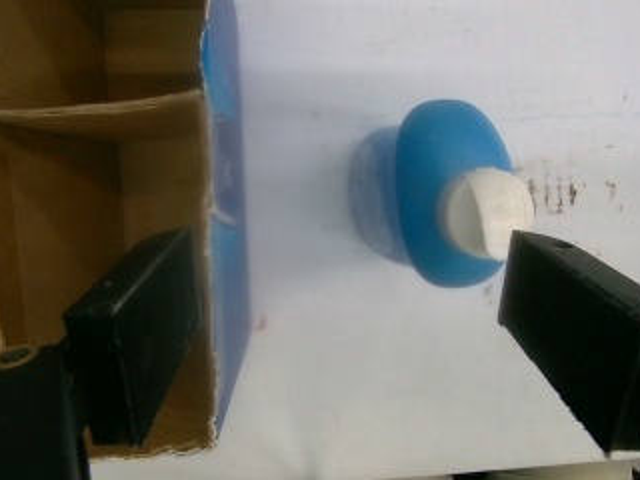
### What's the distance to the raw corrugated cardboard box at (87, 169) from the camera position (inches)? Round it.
I'd estimate 10 inches.

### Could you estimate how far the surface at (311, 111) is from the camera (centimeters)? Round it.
Somewhere near 33 centimeters.

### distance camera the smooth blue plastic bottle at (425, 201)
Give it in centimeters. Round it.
Maybe 18 centimeters.

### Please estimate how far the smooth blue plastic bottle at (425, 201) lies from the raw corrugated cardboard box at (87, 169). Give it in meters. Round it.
Estimated: 0.21 meters.

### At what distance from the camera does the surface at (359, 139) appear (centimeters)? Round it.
34 centimeters, roughly.

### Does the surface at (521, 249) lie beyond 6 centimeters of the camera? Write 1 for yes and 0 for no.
1

